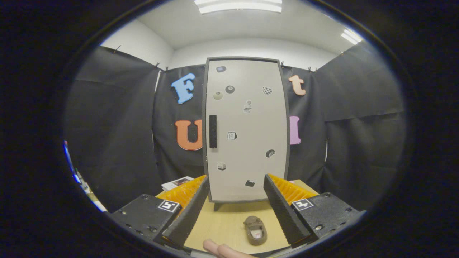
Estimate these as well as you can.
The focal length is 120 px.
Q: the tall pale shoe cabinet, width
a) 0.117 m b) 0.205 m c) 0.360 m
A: c
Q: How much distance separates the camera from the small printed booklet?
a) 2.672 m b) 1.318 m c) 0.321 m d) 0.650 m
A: d
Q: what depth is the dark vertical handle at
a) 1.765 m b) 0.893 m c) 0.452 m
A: c
